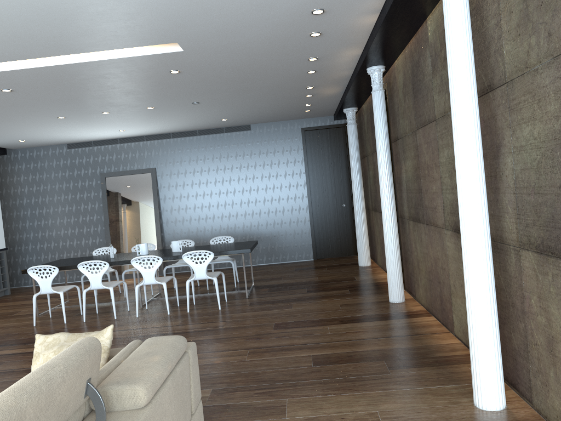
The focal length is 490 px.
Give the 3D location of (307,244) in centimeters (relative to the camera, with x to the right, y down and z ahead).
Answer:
(57, 72, 1034)

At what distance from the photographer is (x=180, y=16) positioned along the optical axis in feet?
13.0

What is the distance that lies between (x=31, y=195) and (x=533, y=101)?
34.1 feet

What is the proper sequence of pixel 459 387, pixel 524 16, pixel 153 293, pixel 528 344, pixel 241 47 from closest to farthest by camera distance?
pixel 524 16, pixel 528 344, pixel 459 387, pixel 241 47, pixel 153 293

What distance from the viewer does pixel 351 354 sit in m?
4.29

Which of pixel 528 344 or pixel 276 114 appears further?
pixel 276 114

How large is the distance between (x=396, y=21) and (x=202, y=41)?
1.82 meters

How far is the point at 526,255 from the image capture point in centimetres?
289

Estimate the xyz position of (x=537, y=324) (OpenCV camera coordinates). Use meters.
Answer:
(1.50, 0.67, 2.84)

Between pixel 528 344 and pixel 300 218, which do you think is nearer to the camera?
pixel 528 344

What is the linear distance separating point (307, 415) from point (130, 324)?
368cm

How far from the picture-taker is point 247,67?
5.75 m

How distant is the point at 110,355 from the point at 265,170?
24.8 ft

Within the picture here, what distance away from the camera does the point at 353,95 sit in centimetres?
763

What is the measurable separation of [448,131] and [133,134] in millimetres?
7515

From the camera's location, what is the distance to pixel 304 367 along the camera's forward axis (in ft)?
13.5

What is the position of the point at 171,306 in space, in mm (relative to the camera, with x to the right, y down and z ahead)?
(-1578, 1395, 7051)

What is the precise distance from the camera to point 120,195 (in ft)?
34.1

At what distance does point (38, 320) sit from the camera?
698 cm

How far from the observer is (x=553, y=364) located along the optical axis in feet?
8.85

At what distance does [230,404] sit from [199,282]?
5604mm

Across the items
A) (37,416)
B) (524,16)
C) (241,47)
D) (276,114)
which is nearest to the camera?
(37,416)

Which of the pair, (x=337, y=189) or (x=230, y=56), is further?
(x=337, y=189)
